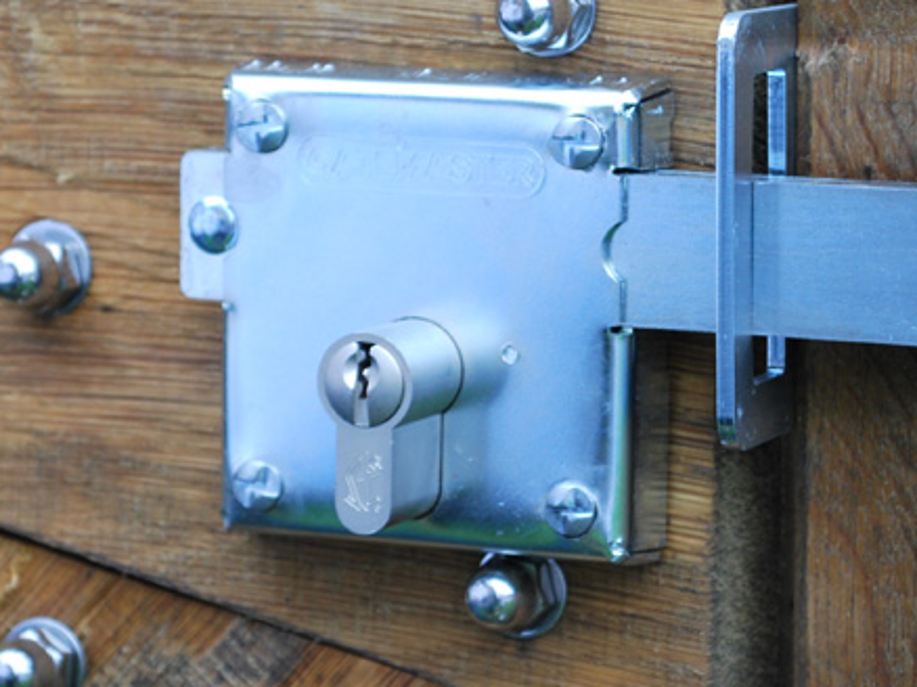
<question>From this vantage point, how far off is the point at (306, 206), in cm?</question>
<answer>52.4 cm</answer>
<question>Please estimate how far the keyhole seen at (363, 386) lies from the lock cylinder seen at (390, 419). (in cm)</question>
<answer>0.7 cm</answer>
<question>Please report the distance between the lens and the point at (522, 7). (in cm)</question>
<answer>51.1 cm</answer>
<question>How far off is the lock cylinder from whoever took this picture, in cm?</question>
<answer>49.8 cm</answer>
